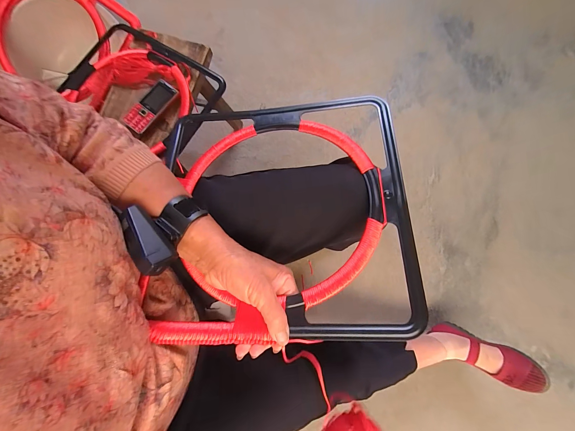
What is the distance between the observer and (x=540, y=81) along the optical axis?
37.53 inches

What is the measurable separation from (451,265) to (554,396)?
1.452 ft

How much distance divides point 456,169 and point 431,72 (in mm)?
374

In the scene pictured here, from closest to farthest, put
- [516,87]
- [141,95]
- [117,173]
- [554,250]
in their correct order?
[117,173] → [141,95] → [554,250] → [516,87]

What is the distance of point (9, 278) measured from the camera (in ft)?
0.533

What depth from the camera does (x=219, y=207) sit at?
0.332m

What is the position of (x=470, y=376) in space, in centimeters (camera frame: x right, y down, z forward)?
(55.3, 48.9, 77.9)

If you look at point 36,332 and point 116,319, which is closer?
point 36,332

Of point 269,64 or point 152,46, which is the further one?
point 269,64

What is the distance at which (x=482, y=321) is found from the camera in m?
0.802

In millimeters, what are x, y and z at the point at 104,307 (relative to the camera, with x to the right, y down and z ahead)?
(-151, 76, 212)

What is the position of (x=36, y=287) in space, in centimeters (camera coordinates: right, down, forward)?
(-16.9, 4.9, 17.4)

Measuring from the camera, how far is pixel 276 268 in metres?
0.298

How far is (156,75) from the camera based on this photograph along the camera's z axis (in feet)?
1.971

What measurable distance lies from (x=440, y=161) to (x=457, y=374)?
0.683 m

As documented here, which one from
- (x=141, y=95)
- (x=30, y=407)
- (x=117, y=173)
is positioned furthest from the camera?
(x=141, y=95)

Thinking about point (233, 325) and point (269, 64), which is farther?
point (269, 64)

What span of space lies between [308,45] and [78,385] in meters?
1.189

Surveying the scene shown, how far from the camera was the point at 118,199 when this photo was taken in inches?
11.02

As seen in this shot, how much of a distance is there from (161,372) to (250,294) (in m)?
0.122

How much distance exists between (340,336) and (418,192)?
2.512 feet

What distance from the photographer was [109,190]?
27.8 centimetres

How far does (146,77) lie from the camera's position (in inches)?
23.58
